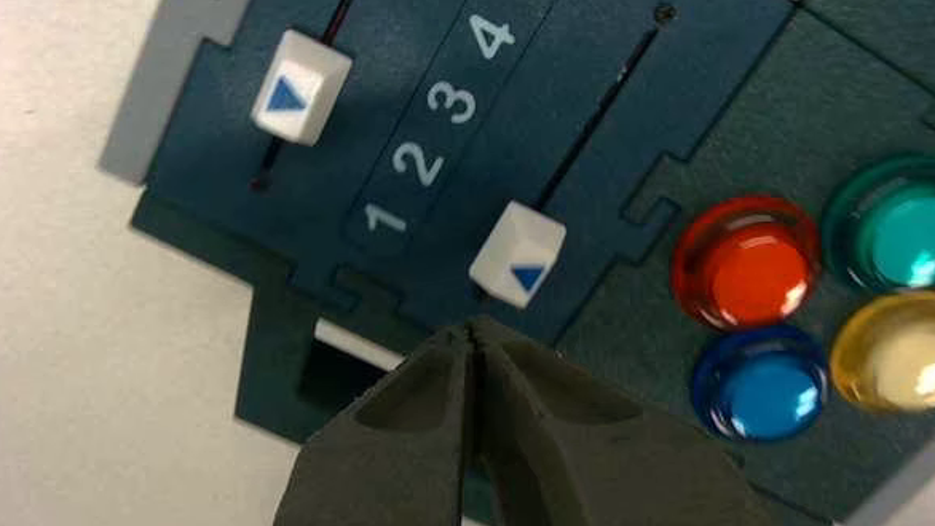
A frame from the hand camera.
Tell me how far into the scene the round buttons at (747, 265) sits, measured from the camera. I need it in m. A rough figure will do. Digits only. 0.15
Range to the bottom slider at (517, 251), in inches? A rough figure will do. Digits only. 6
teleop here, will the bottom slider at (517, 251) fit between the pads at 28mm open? yes
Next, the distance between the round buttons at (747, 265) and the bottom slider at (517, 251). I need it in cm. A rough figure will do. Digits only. 5
